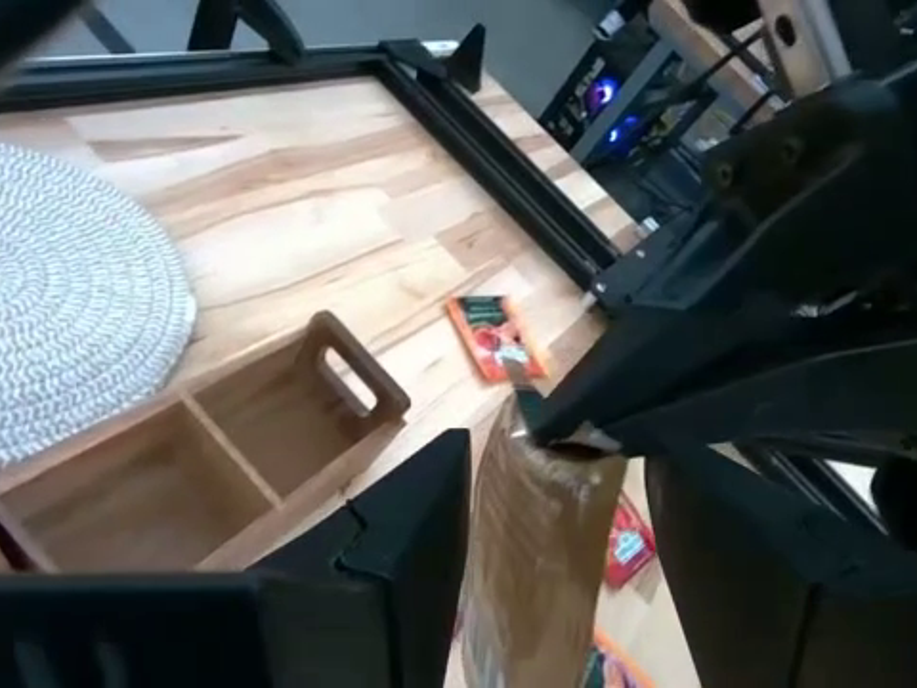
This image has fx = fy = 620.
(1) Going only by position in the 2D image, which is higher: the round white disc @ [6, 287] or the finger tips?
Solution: The round white disc @ [6, 287]
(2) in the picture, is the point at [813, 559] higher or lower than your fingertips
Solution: Lower
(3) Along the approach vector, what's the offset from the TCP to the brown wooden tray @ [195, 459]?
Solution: About 159 millimetres
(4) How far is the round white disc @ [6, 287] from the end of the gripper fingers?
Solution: About 318 millimetres
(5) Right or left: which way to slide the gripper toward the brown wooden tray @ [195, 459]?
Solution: Left
